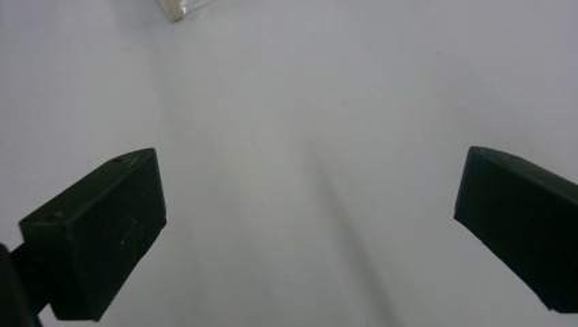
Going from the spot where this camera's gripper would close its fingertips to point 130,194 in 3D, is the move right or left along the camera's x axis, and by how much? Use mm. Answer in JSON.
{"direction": "left", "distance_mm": 47}

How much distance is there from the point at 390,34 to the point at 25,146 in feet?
0.924

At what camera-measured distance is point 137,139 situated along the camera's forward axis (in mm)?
208

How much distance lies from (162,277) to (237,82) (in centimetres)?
14.0

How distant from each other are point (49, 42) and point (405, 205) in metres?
0.303

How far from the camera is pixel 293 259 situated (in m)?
0.176

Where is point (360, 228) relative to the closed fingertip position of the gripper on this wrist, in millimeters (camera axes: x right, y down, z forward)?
(35, 31, 67)

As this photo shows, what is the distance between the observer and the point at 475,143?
0.192 m

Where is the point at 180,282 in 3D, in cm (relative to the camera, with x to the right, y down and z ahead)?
(-6.4, 7.1, 17.6)

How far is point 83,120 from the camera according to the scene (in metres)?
0.216

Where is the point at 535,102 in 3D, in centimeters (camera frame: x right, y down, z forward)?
(16.8, -4.2, 19.9)

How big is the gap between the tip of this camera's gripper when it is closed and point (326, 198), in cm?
7.7

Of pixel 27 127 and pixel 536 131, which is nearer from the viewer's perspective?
pixel 536 131

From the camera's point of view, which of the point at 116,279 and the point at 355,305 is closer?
the point at 116,279

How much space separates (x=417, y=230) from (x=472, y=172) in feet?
0.343

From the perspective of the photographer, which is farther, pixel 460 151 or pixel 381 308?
pixel 460 151

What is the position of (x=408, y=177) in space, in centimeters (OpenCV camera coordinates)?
(7.6, 0.9, 18.7)

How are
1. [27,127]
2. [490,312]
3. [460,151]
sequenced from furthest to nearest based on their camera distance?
[27,127] → [460,151] → [490,312]

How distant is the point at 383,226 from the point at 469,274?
0.175 ft

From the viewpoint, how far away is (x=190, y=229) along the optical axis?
18.6 cm

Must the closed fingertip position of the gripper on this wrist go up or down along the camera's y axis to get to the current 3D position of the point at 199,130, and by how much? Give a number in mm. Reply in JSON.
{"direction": "up", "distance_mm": 32}

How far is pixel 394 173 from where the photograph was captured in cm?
18.9

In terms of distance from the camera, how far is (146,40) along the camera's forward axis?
0.776ft

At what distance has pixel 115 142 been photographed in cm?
20.9

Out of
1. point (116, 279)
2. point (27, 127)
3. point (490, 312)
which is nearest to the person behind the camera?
point (116, 279)

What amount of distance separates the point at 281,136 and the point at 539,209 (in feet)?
0.497

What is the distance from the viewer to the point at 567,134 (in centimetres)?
19.1
